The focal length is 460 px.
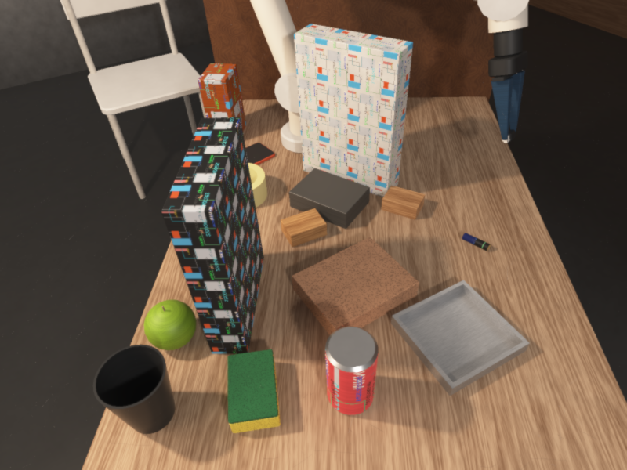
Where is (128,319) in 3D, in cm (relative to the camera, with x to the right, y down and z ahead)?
(-66.2, 30.4, 164.8)

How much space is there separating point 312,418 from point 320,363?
8.5 cm

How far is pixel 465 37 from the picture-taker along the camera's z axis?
1165 millimetres

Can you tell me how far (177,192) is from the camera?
53.8cm

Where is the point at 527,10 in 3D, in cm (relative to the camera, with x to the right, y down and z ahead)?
(37.7, -39.6, 81.4)

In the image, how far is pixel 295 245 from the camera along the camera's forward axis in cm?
87.7

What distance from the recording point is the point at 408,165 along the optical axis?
41.41 inches

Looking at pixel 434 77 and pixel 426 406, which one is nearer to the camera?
pixel 426 406

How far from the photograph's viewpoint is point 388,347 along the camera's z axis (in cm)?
71.1

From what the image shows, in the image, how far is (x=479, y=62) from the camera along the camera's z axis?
1.205 metres

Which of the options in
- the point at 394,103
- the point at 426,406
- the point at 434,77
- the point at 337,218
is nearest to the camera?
the point at 426,406

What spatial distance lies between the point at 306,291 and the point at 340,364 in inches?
8.20

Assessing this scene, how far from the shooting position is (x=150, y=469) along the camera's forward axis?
0.595 m

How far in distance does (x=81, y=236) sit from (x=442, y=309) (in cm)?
172.4

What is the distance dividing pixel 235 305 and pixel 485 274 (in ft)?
1.464

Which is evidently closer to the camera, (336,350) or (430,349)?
(336,350)

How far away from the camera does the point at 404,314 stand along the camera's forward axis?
0.732 meters

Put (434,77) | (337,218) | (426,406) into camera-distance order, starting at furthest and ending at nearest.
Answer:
1. (434,77)
2. (337,218)
3. (426,406)

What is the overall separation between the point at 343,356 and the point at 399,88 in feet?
1.604

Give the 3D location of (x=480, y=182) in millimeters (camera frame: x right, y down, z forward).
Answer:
(361, -112, 995)

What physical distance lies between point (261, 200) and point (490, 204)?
1.545ft

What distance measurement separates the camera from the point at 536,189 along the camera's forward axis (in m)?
2.081
